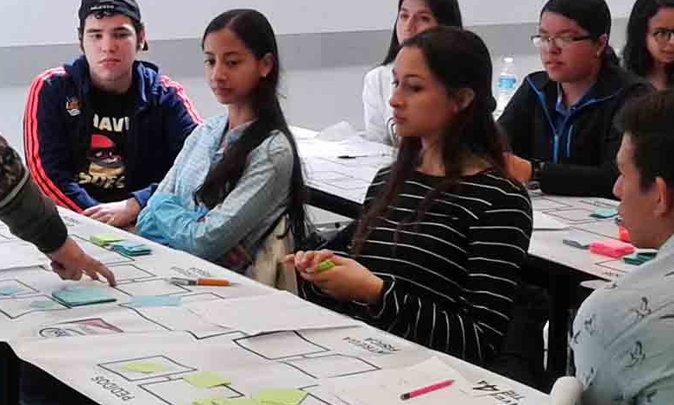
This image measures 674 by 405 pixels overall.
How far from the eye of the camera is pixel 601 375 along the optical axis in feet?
6.52

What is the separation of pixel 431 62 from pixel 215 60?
0.74 metres

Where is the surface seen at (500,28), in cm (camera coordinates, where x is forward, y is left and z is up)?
(676, -80, 85)

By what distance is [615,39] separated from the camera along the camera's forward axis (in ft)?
24.7

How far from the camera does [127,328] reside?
2.43 m

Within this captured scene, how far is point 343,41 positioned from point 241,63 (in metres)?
3.04

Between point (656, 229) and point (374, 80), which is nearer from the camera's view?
point (656, 229)

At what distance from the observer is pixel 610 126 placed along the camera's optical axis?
393 cm

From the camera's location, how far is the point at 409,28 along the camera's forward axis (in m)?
4.60

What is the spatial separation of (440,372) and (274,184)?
3.71 feet

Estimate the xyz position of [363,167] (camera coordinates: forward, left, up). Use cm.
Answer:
(444, -8, 12)

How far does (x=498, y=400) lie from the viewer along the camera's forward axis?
82.4 inches

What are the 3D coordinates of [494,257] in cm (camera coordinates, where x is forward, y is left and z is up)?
(267, -30, -11)

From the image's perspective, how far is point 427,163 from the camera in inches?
110

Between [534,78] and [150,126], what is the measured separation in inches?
46.4

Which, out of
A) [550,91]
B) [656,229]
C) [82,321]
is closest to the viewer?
[656,229]

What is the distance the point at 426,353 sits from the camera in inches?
90.9

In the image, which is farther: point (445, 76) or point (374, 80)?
point (374, 80)

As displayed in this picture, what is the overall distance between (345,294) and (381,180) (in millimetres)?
398

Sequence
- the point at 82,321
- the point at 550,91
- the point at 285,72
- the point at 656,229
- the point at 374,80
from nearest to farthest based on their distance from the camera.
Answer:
the point at 656,229 < the point at 82,321 < the point at 550,91 < the point at 374,80 < the point at 285,72

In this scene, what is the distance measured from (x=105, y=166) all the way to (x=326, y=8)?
244cm

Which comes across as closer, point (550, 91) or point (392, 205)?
point (392, 205)

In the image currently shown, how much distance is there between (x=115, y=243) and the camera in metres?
3.13
